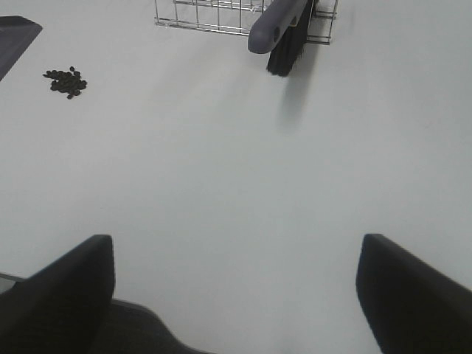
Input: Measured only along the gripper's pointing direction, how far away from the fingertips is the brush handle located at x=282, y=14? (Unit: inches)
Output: 12.5
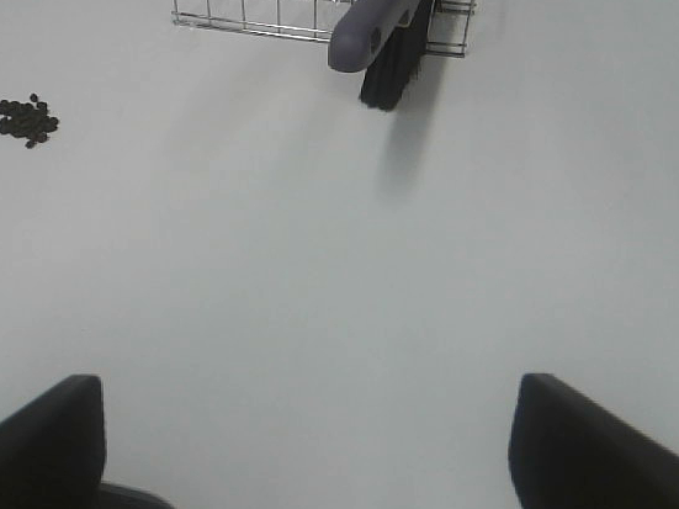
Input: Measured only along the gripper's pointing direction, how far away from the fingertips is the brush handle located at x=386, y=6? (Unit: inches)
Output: 12.5
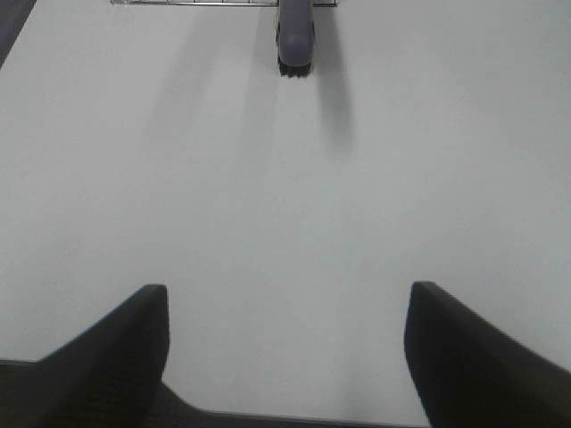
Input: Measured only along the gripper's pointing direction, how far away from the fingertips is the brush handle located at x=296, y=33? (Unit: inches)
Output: 14.5
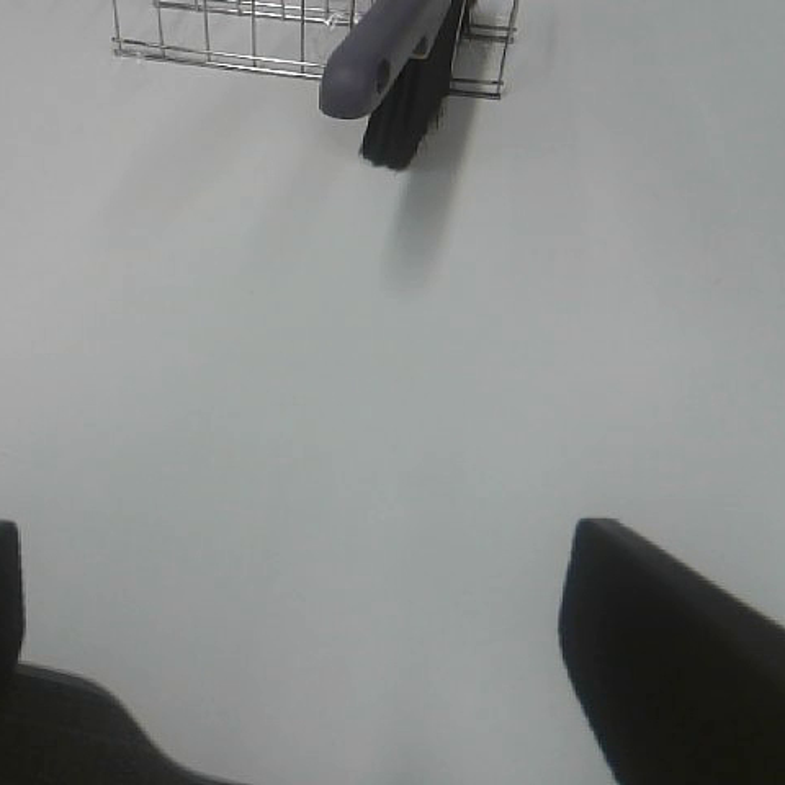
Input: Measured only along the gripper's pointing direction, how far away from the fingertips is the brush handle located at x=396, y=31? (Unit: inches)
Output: 12.5
